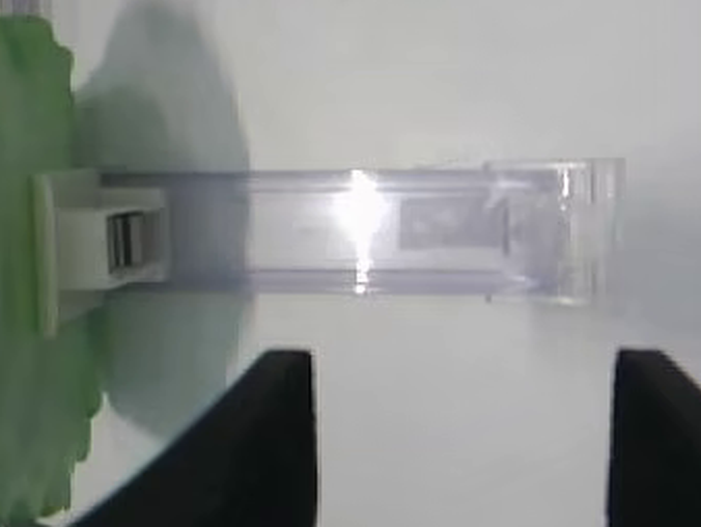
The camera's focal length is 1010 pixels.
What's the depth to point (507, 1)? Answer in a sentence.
The camera is separated from point (507, 1) by 268 mm.

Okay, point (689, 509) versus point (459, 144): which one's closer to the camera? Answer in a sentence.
Of point (689, 509) and point (459, 144), the lower depth value goes to point (689, 509).

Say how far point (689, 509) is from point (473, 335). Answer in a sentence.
Point (473, 335) lies at a distance from point (689, 509) of about 196 mm.

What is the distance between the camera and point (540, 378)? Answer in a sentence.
Relative to the camera, point (540, 378) sits at a depth of 280 mm.

